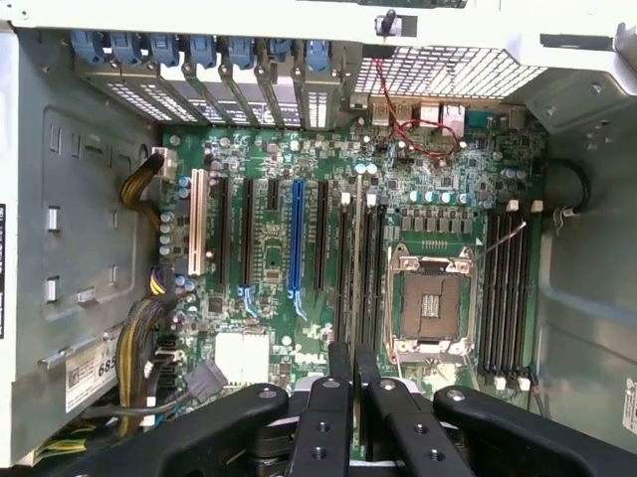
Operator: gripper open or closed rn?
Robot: Closed, or very nearly.
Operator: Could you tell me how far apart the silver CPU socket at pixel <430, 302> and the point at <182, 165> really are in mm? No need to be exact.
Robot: From the silver CPU socket at pixel <430, 302> to the point at <182, 165> it is 236 mm.
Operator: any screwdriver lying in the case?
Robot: No, none visible.
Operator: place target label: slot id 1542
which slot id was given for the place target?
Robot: Slot 1542
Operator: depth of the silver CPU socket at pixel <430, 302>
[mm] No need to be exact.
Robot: Measured from the camera, the silver CPU socket at pixel <430, 302> is 329 mm away.
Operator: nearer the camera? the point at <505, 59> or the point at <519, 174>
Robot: In this photo, of the point at <505, 59> and the point at <519, 174>, the one closer to the camera is the point at <505, 59>.
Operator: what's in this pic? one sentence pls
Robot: A black robot gripper is reaching into an open computer case with a green motherboard, expansion slots, a CPU socket and bundled cables.
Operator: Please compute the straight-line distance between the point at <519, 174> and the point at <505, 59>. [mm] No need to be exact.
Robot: The real-world distance between the point at <519, 174> and the point at <505, 59> is approximately 127 mm.
